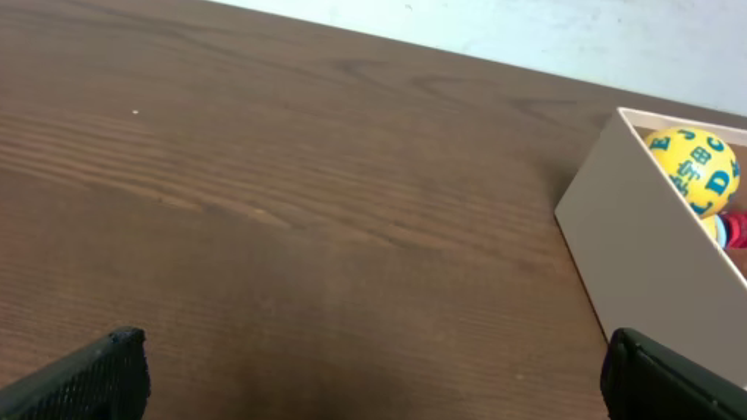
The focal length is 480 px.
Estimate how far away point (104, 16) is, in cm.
49.9
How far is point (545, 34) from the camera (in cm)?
57.6
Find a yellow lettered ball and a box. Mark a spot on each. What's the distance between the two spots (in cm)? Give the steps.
Yellow lettered ball: at (693, 154), depth ~ 28.7 cm
Box: at (669, 290), depth ~ 25.0 cm
Gap in the image plane ~ 8.3 cm
Depth gap = 28.7 - 25.0 = 3.7 cm
Distance = sqrt(gap in the image plane**2 + depth gap**2) = sqrt(8.3**2 + 3.7**2) = 9.1 cm
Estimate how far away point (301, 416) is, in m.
0.231
